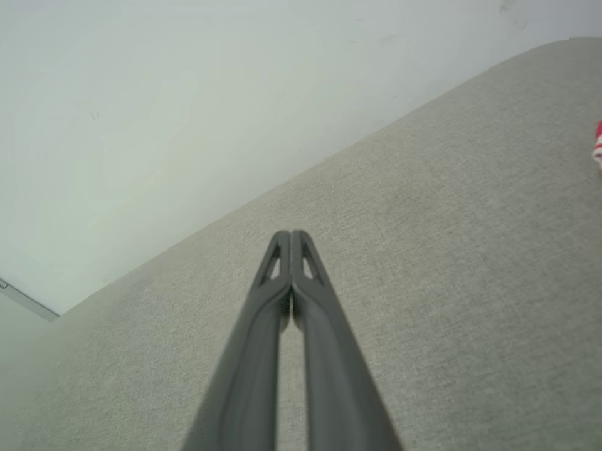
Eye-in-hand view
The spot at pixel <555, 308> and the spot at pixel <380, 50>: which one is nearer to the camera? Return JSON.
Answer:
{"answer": "spot at pixel <555, 308>"}
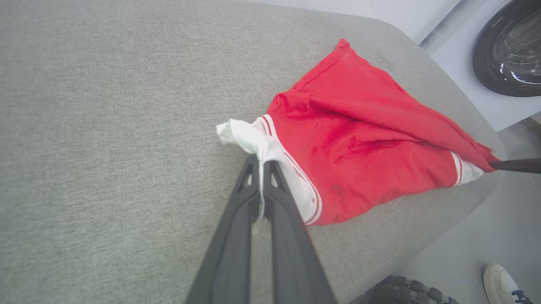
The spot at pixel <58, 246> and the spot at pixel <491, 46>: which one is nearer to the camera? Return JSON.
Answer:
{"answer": "spot at pixel <58, 246>"}
